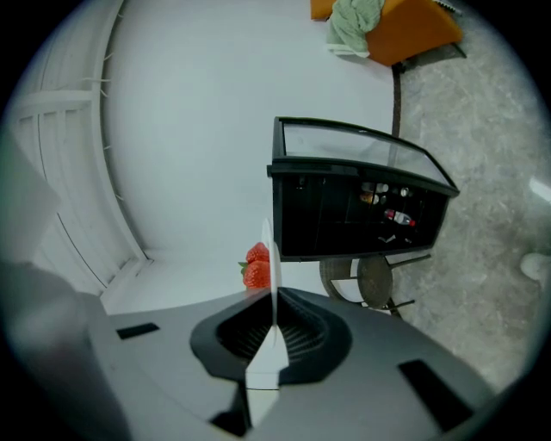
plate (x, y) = not in this picture
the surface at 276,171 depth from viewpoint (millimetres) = 348
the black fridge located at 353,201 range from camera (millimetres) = 731
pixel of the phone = not visible
